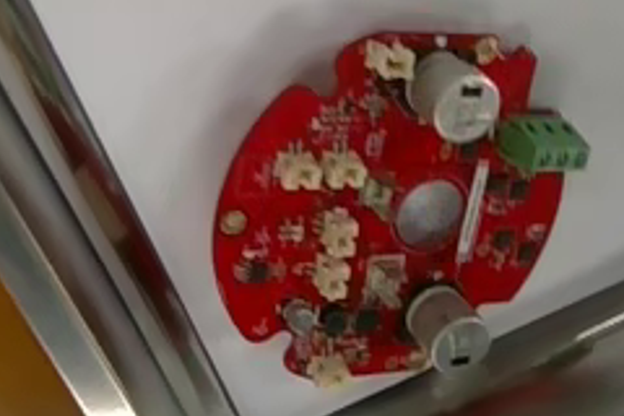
For my lab report, what is the width of the circuit board at x=334, y=227 in metres? Round it. Leave out the unit.

0.09

Estimate the camera's range to the circuit board at x=334, y=227. Measure in metres. Round it. Leave out the unit.

0.23

